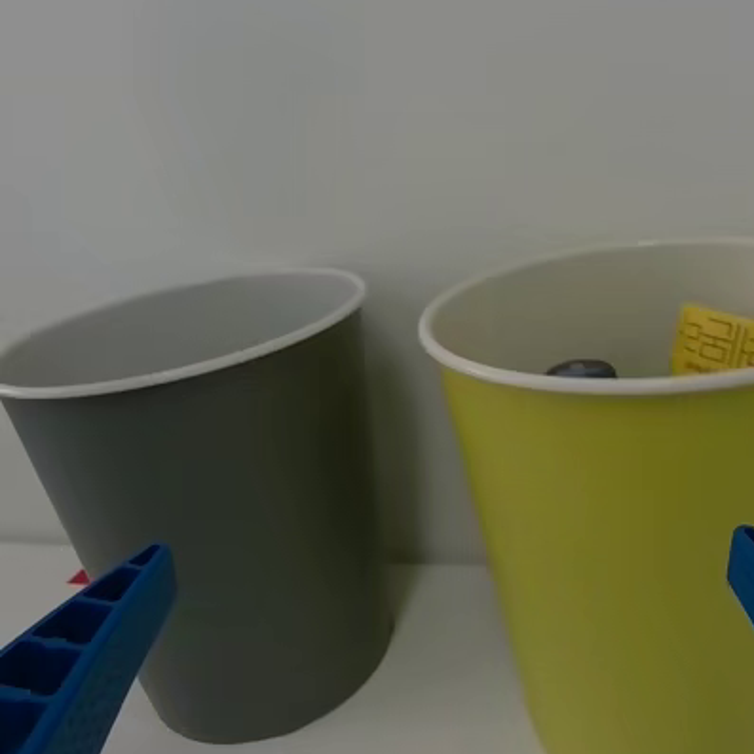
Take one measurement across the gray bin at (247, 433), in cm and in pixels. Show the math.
Physical size: about 27.7 cm
Edge pixels: (177, 289), (217, 741)
Size in the image = sqrt((217 - 177)^2 + (741 - 289)^2) = 454 px
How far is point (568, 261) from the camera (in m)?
0.406
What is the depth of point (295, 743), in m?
0.408
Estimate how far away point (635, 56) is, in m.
0.384
